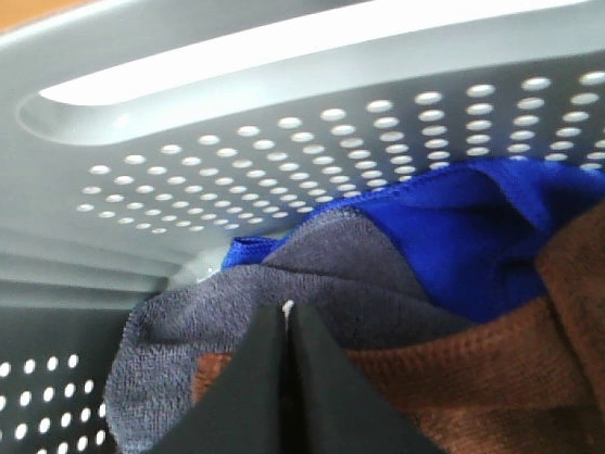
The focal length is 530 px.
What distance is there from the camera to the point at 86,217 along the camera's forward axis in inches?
6.38

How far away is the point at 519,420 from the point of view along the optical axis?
0.136 meters

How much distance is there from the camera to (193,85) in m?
0.114

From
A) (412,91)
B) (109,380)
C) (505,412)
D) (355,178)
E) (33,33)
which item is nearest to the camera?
(33,33)

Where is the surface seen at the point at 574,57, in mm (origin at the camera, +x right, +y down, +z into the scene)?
(48, -30, 97)

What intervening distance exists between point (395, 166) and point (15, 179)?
0.102 metres

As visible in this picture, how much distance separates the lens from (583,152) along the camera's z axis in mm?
148

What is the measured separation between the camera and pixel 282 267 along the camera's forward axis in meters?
0.194

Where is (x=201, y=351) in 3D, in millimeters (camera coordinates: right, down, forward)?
(-35, 43, 188)

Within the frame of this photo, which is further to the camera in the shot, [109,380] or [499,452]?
[109,380]

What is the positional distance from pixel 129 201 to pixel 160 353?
6.1 cm

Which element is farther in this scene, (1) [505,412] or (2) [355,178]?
(2) [355,178]

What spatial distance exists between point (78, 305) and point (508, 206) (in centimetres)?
15.3

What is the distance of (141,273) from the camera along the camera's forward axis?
22.3cm

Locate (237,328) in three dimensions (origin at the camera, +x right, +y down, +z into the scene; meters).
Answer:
(-0.023, 0.036, 0.193)

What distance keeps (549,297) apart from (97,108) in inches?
4.60

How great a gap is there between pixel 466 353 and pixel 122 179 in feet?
0.319

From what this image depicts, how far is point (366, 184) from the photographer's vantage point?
17.6 cm

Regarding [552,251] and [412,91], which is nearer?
[412,91]

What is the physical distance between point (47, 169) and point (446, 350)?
0.347 feet

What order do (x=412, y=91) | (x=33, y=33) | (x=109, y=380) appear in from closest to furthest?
(x=33, y=33)
(x=412, y=91)
(x=109, y=380)

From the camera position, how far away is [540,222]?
0.153m

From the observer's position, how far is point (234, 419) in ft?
0.247
